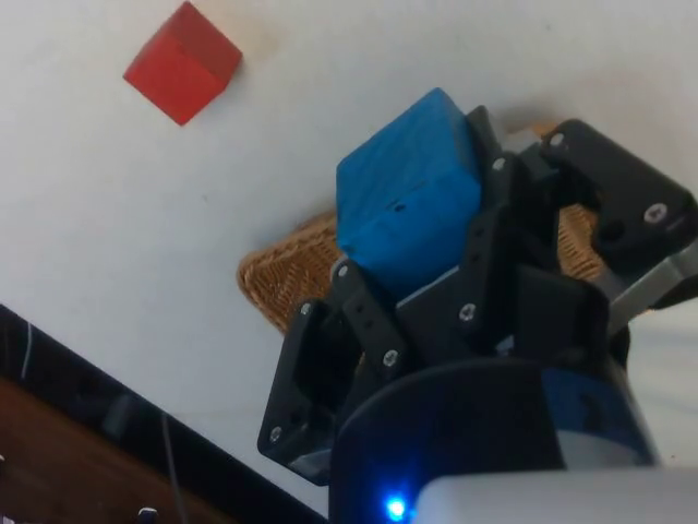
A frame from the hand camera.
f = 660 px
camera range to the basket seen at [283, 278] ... 57.8 centimeters
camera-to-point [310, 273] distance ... 60.0 centimeters
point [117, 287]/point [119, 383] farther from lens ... point [119, 383]
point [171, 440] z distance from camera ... 103.1 centimeters
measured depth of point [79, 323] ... 71.1 centimeters
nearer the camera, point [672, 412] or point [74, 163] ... point [74, 163]
